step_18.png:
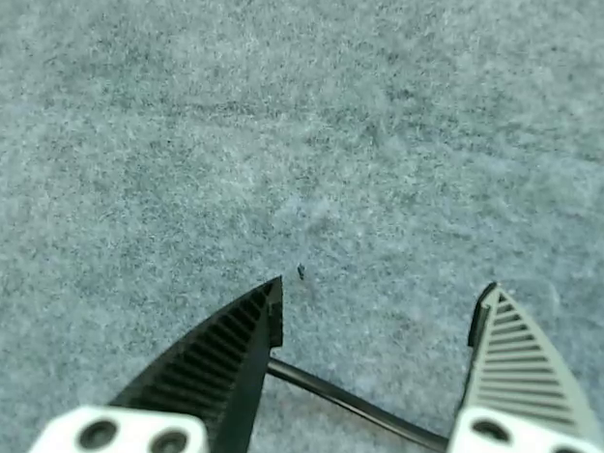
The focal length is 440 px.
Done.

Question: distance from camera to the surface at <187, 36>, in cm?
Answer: 17.3 cm.

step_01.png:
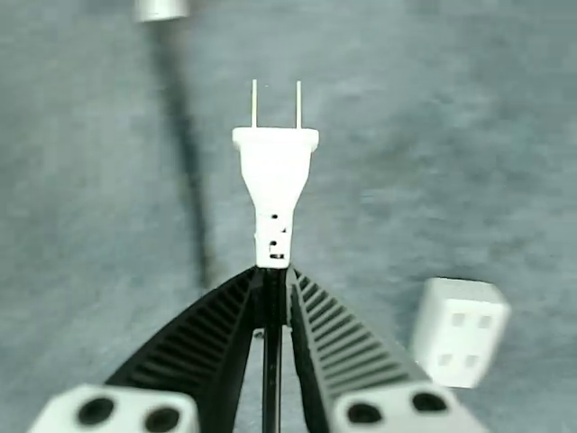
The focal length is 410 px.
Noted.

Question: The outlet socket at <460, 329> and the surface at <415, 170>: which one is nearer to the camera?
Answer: The surface at <415, 170>.

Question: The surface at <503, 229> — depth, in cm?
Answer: 16.8 cm.

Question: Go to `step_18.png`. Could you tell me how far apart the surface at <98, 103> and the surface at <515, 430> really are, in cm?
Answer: 17.3 cm.

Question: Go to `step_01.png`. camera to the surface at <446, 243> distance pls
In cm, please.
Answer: 17.1 cm.

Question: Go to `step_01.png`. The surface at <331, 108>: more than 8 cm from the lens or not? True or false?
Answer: True.

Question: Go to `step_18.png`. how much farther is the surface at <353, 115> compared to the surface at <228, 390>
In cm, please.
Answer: 7.0 cm.

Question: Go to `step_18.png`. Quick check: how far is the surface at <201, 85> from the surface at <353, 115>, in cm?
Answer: 6.0 cm.

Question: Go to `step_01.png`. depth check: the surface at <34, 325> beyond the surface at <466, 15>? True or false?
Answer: True.

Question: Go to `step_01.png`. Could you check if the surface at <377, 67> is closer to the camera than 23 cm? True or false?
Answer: True.

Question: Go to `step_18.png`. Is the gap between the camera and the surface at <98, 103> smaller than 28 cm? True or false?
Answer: True.

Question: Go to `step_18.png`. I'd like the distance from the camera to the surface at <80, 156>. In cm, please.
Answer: 16.9 cm.

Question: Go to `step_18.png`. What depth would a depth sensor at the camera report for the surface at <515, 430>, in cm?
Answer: 7.4 cm.

